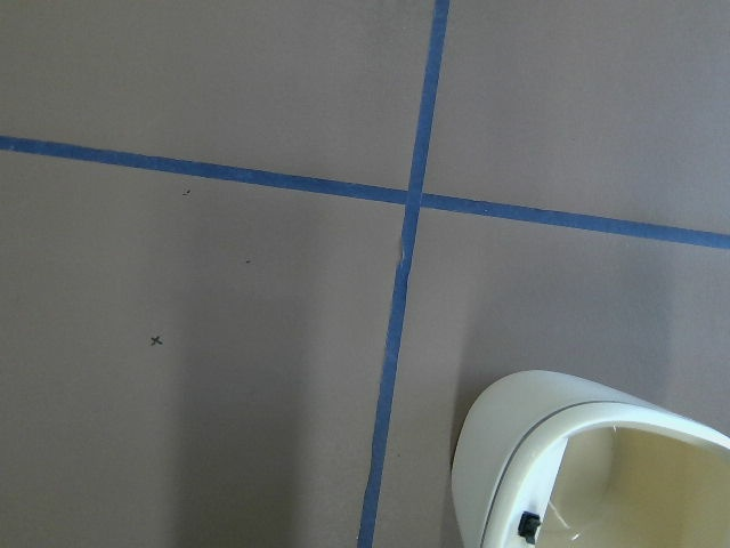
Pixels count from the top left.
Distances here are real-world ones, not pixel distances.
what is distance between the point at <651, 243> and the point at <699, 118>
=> 0.10 m
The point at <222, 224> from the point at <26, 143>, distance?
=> 0.15 m
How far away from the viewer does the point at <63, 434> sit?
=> 0.38 m
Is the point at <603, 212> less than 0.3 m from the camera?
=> No
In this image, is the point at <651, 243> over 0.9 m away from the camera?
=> No
